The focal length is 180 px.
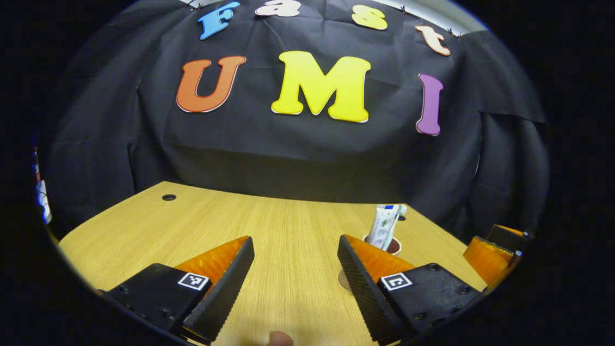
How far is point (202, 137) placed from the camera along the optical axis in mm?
442

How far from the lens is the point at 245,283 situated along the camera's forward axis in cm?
24.7

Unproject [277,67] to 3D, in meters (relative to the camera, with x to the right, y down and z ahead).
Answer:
(-0.085, -0.354, 0.421)

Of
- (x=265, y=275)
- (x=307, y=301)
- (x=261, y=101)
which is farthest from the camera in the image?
(x=261, y=101)

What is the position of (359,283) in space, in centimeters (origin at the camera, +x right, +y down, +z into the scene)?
(3.1, 7.2, 7.8)

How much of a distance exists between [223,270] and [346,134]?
458mm

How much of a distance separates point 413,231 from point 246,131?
25.44 inches

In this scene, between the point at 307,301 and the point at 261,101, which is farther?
the point at 261,101

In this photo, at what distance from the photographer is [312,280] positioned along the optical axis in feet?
0.935

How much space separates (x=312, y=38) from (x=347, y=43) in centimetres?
11.4

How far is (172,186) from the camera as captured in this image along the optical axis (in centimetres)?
54.2

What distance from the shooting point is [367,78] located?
42.5cm

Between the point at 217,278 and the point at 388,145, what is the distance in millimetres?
563

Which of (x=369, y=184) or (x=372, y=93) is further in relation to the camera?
(x=369, y=184)

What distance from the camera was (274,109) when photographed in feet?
1.448

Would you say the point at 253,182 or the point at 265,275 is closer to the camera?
the point at 265,275

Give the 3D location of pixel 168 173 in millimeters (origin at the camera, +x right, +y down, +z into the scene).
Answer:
(-492, 3, 478)

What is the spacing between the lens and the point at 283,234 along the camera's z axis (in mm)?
437

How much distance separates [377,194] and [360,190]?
7.2 cm

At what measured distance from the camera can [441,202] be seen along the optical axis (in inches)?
22.40

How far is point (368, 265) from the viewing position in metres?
0.088

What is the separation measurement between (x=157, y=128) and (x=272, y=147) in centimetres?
42.1

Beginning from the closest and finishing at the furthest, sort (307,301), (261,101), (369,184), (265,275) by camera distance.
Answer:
(307,301) < (265,275) < (261,101) < (369,184)
